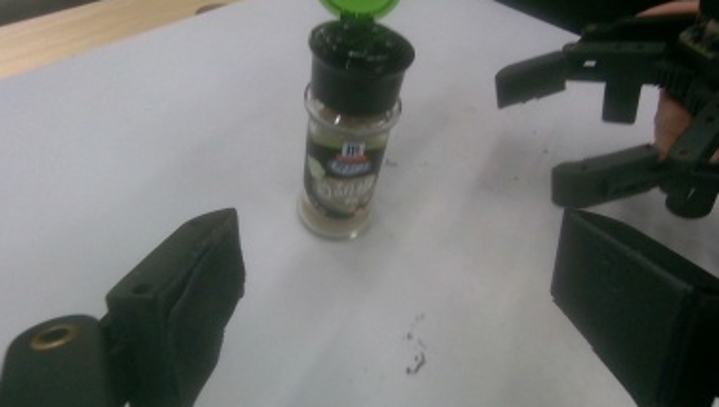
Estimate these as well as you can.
**what is distance of the jar @ (350, 138) to the camera
[A] 17 cm [B] 8 cm [C] 26 cm [D] 12 cm**
A

**Which object lies further away from the lens, the point at (597, 159) or the point at (251, 113)?
[A] the point at (597, 159) [B] the point at (251, 113)**
B

**distance the jar @ (350, 138) and the point at (597, 159)
[A] 11 cm [B] 30 cm [C] 7 cm [D] 18 cm**
A

**Say the depth of the point at (496, 402).
[A] 18 cm [B] 10 cm [C] 3 cm [D] 6 cm**
A

**Looking at this photo, what's the depth of the point at (584, 396)?
[A] 78 cm [B] 19 cm [C] 158 cm [D] 39 cm**
B

**I'd like to know the distance between the point at (706, 44) and the point at (584, 396).
[A] 28 cm [B] 17 cm [C] 47 cm**
B

**Please tell me the depth of the point at (448, 234) as seen from the camera.
[A] 11 cm [B] 24 cm [C] 35 cm [D] 17 cm**
B

